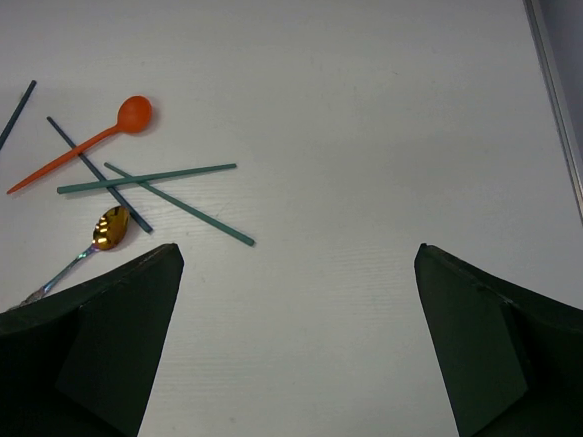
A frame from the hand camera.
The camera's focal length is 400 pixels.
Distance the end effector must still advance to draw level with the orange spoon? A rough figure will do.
26 cm
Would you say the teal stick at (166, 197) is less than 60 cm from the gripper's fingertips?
yes
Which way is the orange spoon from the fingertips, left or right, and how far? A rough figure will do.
18 cm to the left
